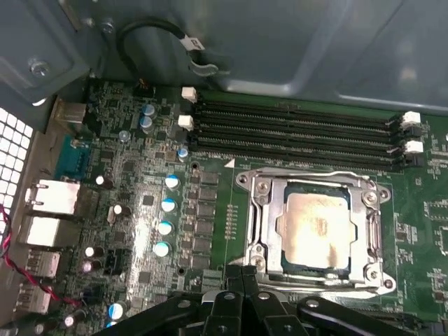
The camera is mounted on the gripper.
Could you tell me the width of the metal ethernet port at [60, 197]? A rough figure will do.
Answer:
0.02m
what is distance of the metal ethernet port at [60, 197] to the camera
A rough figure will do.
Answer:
0.15m
